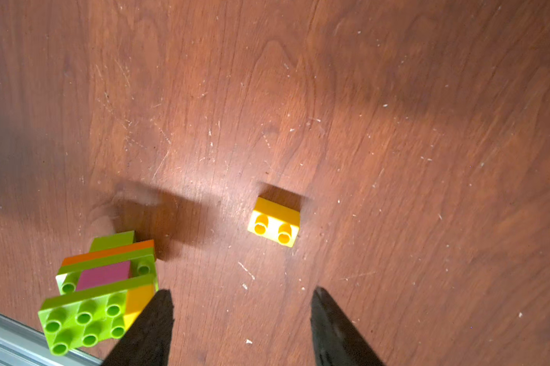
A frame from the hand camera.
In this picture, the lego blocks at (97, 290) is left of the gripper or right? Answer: left
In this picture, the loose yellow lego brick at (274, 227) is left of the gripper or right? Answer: right
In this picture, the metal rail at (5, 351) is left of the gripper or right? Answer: left
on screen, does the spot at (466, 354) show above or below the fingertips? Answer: Below
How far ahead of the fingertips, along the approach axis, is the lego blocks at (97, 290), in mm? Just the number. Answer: 49
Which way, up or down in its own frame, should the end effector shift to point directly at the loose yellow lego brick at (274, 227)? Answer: down
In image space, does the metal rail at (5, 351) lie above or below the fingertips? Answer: Below
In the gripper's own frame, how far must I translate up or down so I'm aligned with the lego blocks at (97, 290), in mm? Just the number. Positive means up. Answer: -57
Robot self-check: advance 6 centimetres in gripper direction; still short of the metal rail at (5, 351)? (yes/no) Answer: Yes
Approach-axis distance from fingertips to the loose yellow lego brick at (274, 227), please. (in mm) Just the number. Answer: 71
